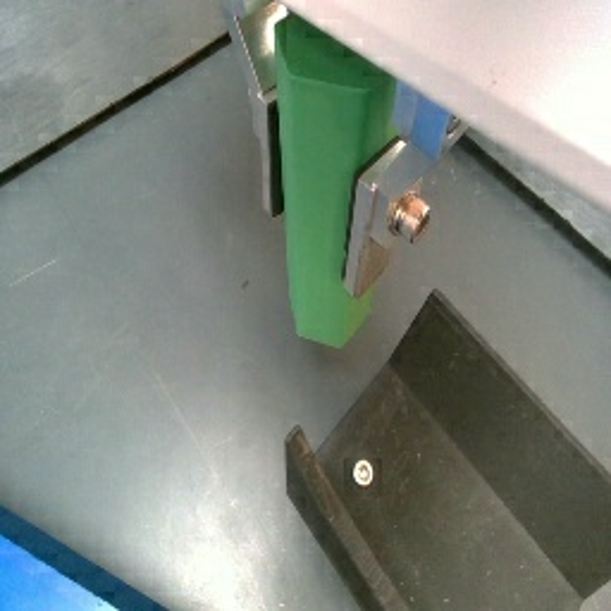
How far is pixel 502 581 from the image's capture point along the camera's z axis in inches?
6.70

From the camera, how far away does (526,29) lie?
0.06m

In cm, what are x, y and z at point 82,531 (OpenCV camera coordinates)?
(-10.5, 8.2, 18.0)

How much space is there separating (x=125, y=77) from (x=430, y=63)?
0.29m

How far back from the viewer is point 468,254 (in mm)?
248

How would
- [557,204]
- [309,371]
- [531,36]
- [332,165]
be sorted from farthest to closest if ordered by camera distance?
[557,204] > [309,371] > [332,165] > [531,36]

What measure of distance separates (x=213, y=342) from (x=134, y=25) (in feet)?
0.67

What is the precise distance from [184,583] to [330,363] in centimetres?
11.0

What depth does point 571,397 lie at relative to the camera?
212 mm

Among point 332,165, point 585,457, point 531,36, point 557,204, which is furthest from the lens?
point 557,204

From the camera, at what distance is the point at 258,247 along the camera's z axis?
246 millimetres

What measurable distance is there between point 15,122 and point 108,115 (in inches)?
2.39

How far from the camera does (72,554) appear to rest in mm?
167

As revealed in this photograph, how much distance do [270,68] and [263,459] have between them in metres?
0.14

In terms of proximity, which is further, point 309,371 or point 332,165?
point 309,371

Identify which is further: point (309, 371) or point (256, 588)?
point (309, 371)

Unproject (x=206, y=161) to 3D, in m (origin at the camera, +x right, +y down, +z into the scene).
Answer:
(-0.068, -0.081, 0.275)

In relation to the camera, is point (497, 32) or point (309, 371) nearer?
point (497, 32)

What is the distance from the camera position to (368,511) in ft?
0.59

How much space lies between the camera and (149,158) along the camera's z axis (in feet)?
0.90

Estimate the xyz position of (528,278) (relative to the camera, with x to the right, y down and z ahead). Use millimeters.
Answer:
(150, -15, 242)

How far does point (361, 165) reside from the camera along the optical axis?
4.53 inches

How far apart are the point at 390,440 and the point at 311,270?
87 mm
